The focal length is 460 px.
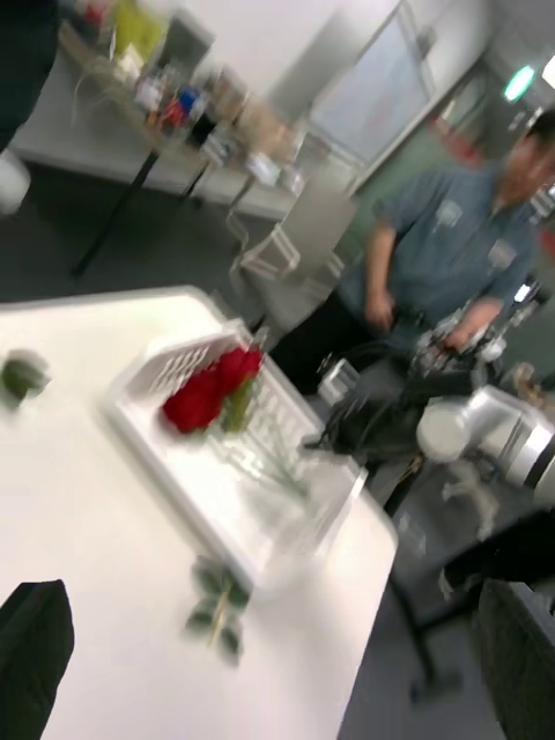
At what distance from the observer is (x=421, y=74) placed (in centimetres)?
392.4

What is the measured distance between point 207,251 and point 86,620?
3.014 meters

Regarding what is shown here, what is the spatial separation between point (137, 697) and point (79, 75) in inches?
102.40

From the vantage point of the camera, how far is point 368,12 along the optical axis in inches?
125.10

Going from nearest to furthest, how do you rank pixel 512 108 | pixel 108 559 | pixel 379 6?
pixel 108 559 → pixel 379 6 → pixel 512 108

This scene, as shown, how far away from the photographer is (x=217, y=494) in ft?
2.284

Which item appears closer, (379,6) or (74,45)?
(74,45)

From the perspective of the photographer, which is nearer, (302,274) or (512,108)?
(302,274)

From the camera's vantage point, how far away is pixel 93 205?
8.420ft

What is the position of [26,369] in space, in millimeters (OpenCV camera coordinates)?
(-314, -1, 568)

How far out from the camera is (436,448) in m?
0.554

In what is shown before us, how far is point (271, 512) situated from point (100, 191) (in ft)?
8.483

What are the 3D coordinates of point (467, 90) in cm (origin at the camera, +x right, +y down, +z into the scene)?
(204.7, -297.5, 476.9)

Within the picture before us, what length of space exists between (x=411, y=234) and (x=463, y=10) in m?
3.848

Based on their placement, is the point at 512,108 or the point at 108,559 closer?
the point at 108,559

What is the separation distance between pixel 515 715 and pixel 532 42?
5.875 meters

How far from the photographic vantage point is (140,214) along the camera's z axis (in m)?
2.899

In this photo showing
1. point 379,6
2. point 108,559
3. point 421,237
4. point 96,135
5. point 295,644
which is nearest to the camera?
point 108,559

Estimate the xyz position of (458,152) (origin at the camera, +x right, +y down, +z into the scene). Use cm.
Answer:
(203.6, -242.7, 499.8)

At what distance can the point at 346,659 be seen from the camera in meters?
0.668

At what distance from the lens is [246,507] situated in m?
0.721

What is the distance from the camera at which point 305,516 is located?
794 millimetres

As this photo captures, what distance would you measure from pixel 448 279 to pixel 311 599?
4.011 ft
